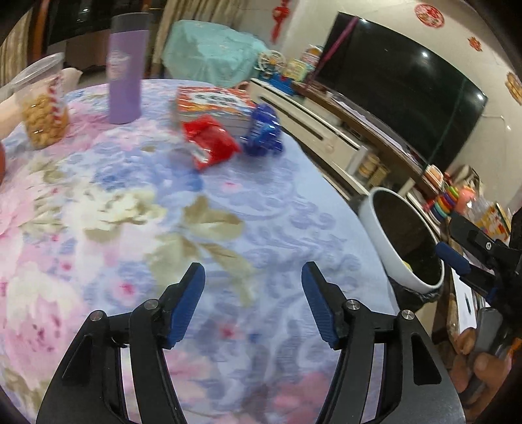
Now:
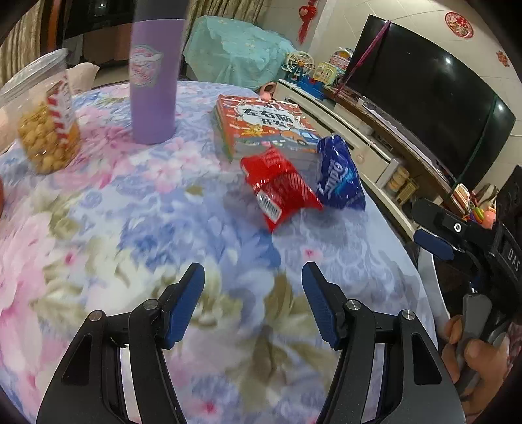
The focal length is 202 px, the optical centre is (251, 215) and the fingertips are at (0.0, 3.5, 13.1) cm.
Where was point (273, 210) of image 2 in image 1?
[202, 154]
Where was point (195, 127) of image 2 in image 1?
[156, 111]
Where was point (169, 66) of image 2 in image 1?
[136, 65]
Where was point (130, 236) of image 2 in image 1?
[99, 176]
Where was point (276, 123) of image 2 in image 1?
[221, 103]
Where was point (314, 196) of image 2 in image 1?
[236, 144]
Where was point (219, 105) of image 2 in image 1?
[176, 94]
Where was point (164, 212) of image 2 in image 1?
[125, 162]
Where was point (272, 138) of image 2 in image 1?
[213, 112]
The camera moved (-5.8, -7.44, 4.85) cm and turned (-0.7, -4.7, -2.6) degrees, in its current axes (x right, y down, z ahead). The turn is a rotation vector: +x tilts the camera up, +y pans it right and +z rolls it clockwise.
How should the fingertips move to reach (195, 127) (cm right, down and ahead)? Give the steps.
Same point in image 1: (156, 111)
Lens distortion: too large to triangulate
Depth ≈ 26.9 cm
Right of the camera ≈ -8.3 cm
Down from the camera ≈ -13.0 cm
From the fingertips = (right, down, depth) − fingertips = (-8.3, -13.0, 26.9) − (0.0, 3.5, 13.1) = (-8.3, -16.5, 13.8) cm
Between the fingers? no
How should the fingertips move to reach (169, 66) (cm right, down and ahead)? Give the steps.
Same point in image 1: (136, 65)
Lens distortion: too large to triangulate
Depth ≈ 16.1 cm
Right of the camera ≈ -9.0 cm
Down from the camera ≈ -16.3 cm
From the fingertips = (right, down, depth) − fingertips = (-9.0, -16.3, 16.1) − (0.0, 3.5, 13.1) = (-9.0, -19.8, 3.0) cm
Between the fingers? no
